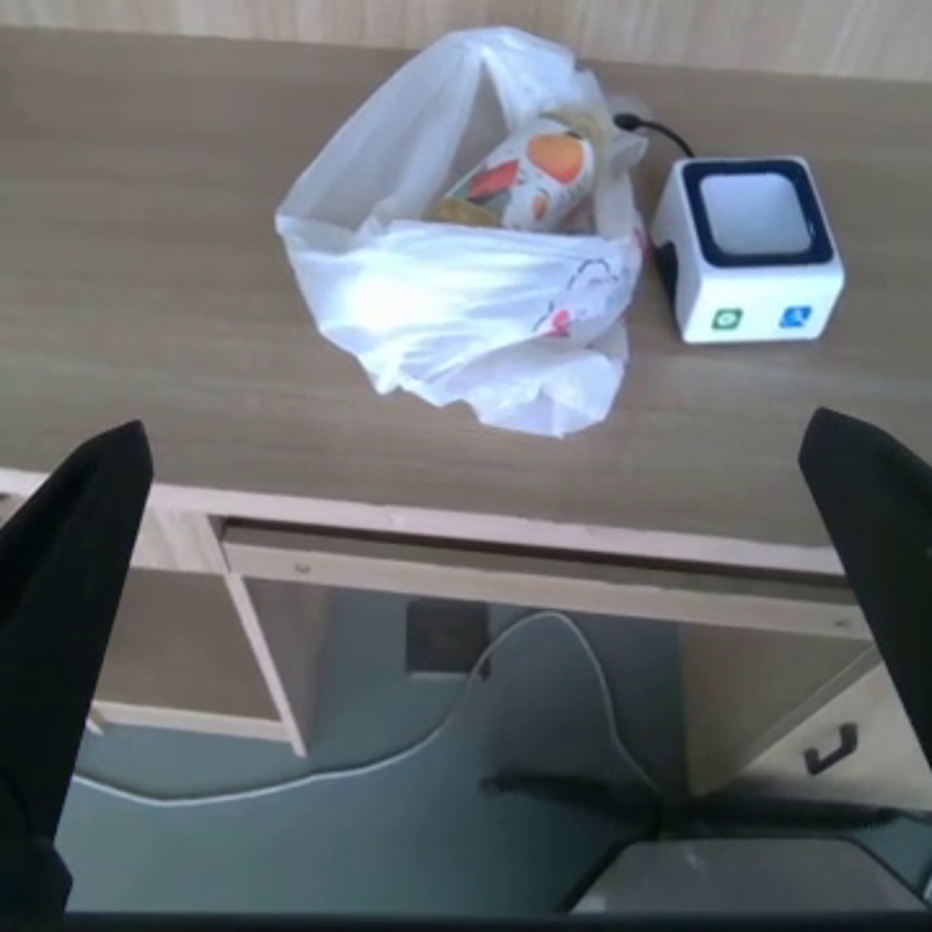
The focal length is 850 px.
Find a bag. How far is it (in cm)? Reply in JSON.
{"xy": [456, 247], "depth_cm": 43.2}
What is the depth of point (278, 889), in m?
1.02
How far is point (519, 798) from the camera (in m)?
1.07
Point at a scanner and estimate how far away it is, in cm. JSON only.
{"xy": [749, 247], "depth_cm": 53.4}
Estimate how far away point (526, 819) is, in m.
1.06
